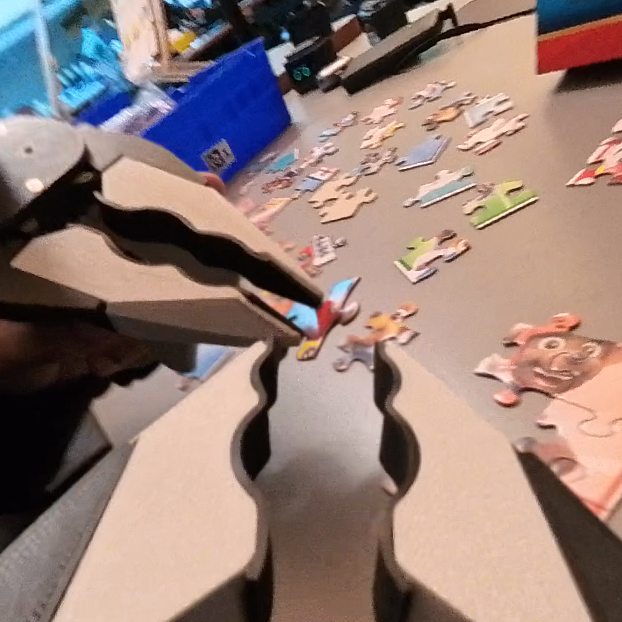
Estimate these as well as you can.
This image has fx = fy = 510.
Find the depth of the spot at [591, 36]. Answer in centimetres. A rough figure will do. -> 37 centimetres
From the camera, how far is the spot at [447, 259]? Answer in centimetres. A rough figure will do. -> 30 centimetres
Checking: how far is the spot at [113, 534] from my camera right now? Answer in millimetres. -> 73 millimetres
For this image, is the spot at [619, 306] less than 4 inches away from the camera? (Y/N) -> N
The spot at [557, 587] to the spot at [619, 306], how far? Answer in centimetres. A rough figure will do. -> 18 centimetres
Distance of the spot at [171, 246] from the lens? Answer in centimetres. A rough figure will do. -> 21 centimetres
